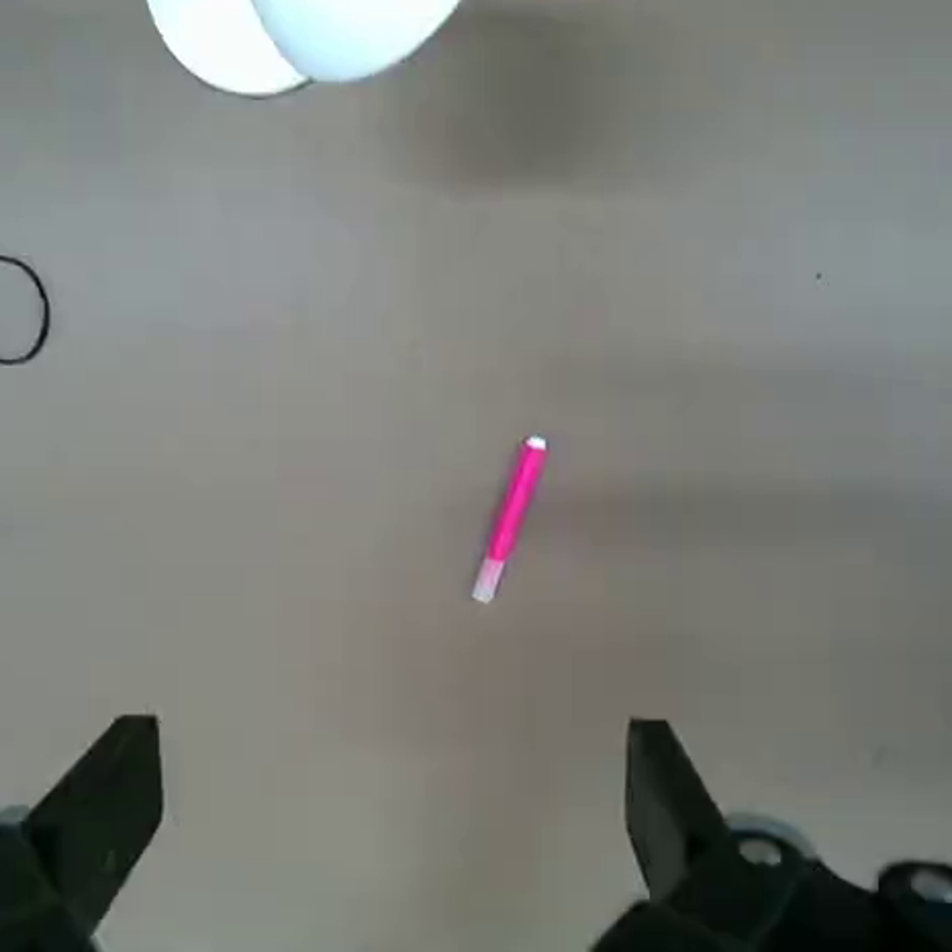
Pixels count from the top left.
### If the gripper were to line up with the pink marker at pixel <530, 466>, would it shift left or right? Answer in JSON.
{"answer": "right"}

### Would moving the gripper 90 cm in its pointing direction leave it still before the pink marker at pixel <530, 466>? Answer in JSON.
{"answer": false}

